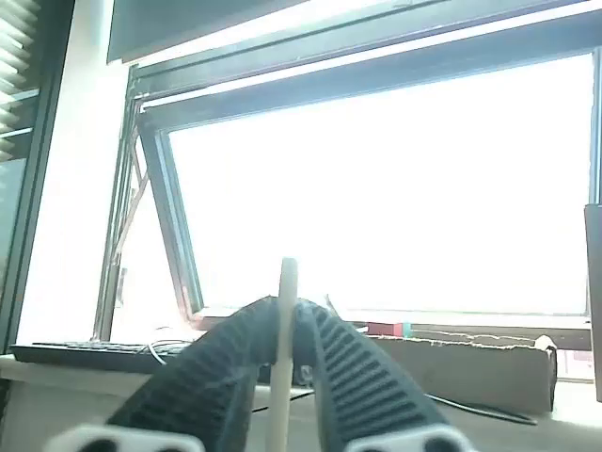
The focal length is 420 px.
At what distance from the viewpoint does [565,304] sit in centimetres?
71.6

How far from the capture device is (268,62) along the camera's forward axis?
2.361 ft

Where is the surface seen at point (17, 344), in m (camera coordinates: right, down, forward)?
(-0.399, 0.159, 0.573)

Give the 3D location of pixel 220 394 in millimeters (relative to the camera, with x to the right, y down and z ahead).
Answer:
(-19, 34, 87)

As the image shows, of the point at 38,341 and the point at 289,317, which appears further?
the point at 38,341

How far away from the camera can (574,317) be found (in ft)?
2.332

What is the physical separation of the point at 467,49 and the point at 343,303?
0.509 meters

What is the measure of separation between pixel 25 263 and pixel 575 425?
27.28 inches

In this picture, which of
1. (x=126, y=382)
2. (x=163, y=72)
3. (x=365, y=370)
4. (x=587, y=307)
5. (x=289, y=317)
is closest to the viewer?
(x=365, y=370)

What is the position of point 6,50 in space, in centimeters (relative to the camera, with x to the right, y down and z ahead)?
(-47.1, -27.1, 64.8)

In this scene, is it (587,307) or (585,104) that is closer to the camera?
(585,104)

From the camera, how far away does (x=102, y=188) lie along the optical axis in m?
0.748

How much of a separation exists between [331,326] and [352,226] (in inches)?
27.72

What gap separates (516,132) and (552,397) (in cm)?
45.5

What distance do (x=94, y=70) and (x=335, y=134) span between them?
1.416ft

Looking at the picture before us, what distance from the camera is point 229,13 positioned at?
0.671 m

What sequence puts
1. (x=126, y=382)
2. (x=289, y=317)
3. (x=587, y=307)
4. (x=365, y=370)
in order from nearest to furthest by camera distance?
(x=365, y=370) < (x=289, y=317) < (x=126, y=382) < (x=587, y=307)

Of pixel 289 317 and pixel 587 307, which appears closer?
pixel 289 317

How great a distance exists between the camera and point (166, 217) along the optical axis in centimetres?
86.0

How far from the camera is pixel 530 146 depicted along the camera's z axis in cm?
67.2

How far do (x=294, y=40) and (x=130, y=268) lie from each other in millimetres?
510

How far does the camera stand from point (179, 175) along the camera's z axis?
89.0 cm

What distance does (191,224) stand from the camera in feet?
3.011
